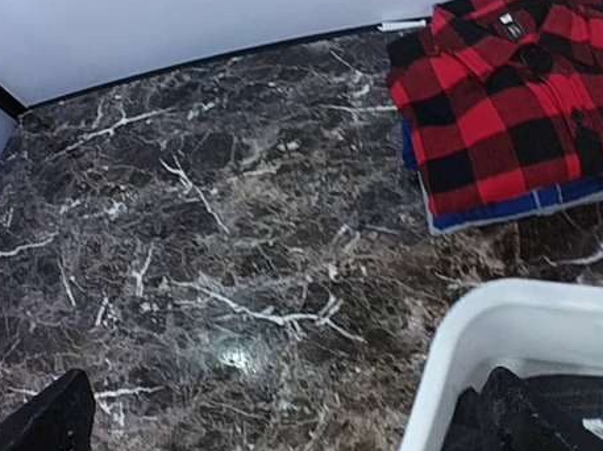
If the blue cloth at column 574, row 191 were pushed a little toward the right edge of the frame, would it get farther from the centre?
yes
Which half of the frame is the worse place to drop a tool that must not touch the part of the blue cloth at column 574, row 191, right or left?
right
